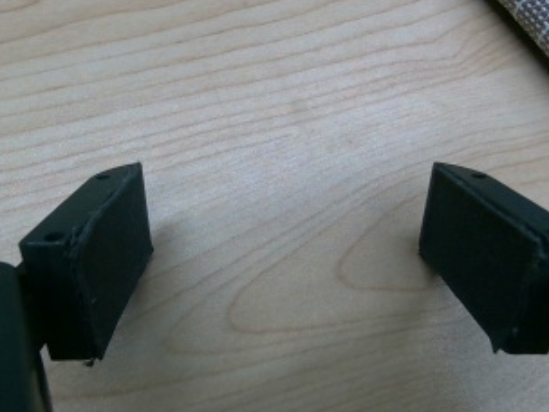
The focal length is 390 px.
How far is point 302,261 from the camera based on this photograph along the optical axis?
102 millimetres

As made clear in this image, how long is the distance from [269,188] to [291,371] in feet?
0.157

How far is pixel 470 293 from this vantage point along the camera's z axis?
0.077m

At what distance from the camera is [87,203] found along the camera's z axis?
0.074 meters

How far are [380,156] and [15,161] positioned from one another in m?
0.107

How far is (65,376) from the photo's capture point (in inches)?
3.49

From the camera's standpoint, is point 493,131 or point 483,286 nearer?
point 483,286

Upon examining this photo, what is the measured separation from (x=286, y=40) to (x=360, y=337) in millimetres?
98

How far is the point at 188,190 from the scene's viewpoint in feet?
0.360

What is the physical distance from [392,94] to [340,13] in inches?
1.54

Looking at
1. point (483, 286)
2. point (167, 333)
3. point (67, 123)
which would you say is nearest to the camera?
point (483, 286)

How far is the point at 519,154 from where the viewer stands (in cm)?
11.9

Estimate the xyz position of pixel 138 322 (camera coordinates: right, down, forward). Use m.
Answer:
(-0.033, 0.028, 0.094)

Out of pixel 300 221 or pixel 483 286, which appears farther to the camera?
pixel 300 221

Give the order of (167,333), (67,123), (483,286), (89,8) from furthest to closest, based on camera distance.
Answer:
(89,8) → (67,123) → (167,333) → (483,286)

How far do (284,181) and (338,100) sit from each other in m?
0.034

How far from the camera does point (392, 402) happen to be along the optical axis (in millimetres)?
90

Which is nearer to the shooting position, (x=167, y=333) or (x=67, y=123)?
(x=167, y=333)

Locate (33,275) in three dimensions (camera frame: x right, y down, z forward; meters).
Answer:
(-0.040, 0.012, 0.064)

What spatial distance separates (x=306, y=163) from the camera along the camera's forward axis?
0.115m

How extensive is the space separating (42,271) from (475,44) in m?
0.147

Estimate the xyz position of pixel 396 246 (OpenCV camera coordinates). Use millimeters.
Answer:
(32, 11, 105)

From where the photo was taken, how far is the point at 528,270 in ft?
0.206
